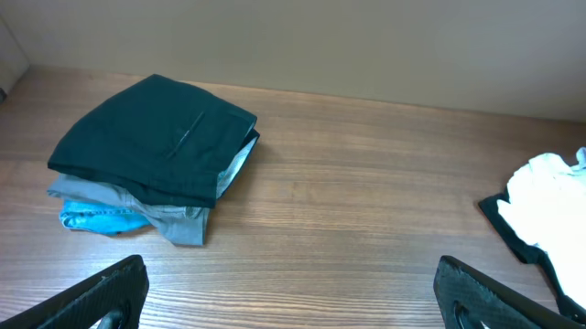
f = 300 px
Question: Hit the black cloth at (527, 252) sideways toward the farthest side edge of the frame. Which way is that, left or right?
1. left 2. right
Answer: 1.

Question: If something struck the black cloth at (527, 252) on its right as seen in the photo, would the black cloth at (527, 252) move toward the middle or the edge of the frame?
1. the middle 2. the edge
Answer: 1.

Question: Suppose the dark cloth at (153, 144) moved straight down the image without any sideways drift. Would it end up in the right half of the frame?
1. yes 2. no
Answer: 2.

